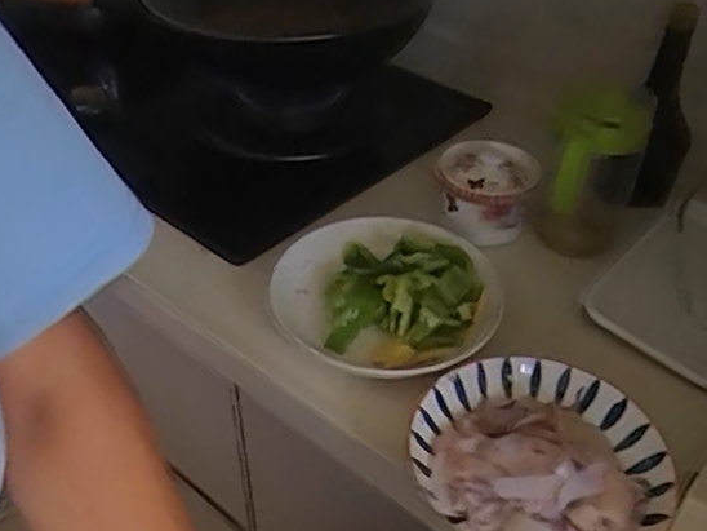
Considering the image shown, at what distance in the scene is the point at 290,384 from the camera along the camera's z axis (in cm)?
57.7

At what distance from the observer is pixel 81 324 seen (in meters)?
0.347

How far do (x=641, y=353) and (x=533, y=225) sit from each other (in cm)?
18.7

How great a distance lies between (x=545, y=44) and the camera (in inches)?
35.08

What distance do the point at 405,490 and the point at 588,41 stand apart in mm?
570

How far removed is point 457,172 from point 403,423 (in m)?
0.281

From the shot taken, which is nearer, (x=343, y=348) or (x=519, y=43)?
(x=343, y=348)

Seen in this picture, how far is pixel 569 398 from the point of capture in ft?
1.810

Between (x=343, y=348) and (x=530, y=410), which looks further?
(x=343, y=348)

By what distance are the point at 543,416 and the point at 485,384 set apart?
0.179 feet

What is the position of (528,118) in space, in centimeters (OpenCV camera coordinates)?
(21.6, -18.1, 89.6)

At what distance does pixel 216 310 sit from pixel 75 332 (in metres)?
0.301

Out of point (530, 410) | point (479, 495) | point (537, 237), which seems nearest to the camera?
point (479, 495)

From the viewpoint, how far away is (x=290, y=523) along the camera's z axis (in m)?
0.778

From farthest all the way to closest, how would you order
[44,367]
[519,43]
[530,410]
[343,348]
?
[519,43] → [343,348] → [530,410] → [44,367]

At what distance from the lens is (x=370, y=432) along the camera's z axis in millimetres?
539

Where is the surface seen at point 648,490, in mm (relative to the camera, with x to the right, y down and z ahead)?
(202, 154, 485)

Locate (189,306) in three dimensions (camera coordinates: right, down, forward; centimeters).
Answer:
(-14.4, 3.7, 64.3)

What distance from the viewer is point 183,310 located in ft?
2.101

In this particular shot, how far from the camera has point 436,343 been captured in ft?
1.951

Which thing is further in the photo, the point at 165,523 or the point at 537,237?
the point at 537,237

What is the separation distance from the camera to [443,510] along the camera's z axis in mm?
475

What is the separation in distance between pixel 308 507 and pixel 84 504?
0.478m
